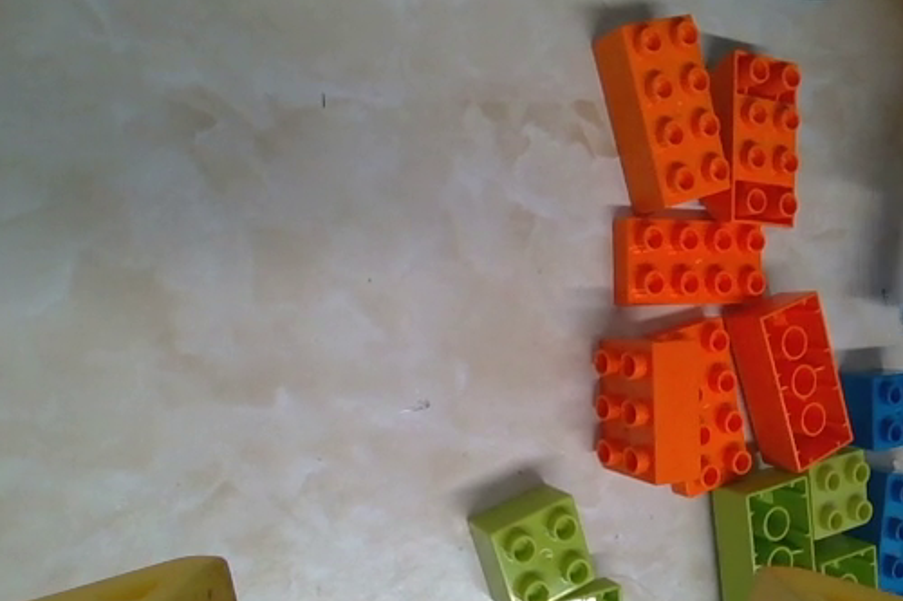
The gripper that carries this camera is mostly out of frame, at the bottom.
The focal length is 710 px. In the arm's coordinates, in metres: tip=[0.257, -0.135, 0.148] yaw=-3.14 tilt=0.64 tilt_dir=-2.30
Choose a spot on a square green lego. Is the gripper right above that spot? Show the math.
Square green lego: pixel (528, 538)
Going straight down, the gripper lands at: (292, 451)
Error right in the picture ≈ 0.069 m
Error up in the picture ≈ -0.028 m
Picture right, in the arm's axes = (cos(yaw), sin(yaw)) = (cos(-3.14), sin(-3.14)) = (-1.000, -0.002)
Picture up, in the arm's axes = (-sin(yaw), cos(yaw)) = (0.002, -1.000)
Move = error right × picture right + error up × picture up = 0.069 × (-1.000, -0.002) + (-0.028) × (0.002, -1.000) = (-0.069, 0.028) m
New position = tip + move = (0.257, -0.135) + (-0.069, 0.028) = (0.188, -0.107) m
Distance to move = √((-0.069)² + 0.028²) = 0.074 m
Lined up (within 0.02 m)? 0.074 ≥ 0.02, so no
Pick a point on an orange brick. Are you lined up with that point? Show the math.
Orange brick: pixel (652, 74)
Going straight down, the gripper lands at: (292, 451)
Error right in the picture ≈ 0.115 m
Error up in the picture ≈ 0.126 m
Picture right, in the arm's axes = (cos(yaw), sin(yaw)) = (cos(-3.14), sin(-3.14)) = (-1.000, -0.002)
Picture up, in the arm's axes = (-sin(yaw), cos(yaw)) = (0.002, -1.000)
Move = error right × picture right + error up × picture up = 0.115 × (-1.000, -0.002) + 0.126 × (0.002, -1.000) = (-0.115, -0.126) m
New position = tip + move = (0.257, -0.135) + (-0.115, -0.126) = (0.142, -0.261) m
Distance to move = √((-0.115)² + (-0.126)²) = 0.171 m
Lined up (within 0.02 m)? 0.171 ≥ 0.02, so no
